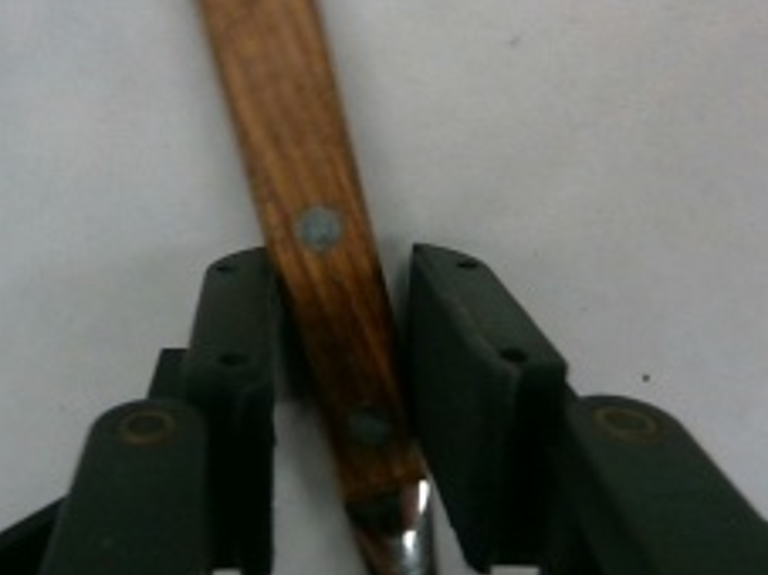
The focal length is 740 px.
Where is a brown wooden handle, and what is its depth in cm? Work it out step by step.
Pixel: (275, 69)
Edges: (250, 179), (352, 152)
Size in the image = sqrt((352 - 250)^2 + (179 - 152)^2) = 106 px
Physical size ≈ 1.3 cm
Depth = focal length * physical size / size in the image = 740 * 1.3 / 106 = 9.1 cm
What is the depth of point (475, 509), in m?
0.073
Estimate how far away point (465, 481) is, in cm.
7.5
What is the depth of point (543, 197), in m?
0.109
